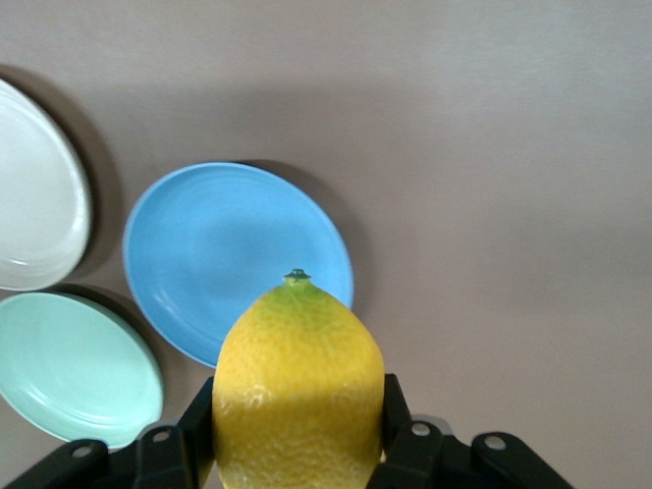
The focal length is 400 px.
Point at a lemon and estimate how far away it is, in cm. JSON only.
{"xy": [300, 372], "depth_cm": 11.1}
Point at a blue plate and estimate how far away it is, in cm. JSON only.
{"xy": [216, 233], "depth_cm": 33.7}
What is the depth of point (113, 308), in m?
0.39
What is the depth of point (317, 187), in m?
0.32
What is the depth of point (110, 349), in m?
0.41
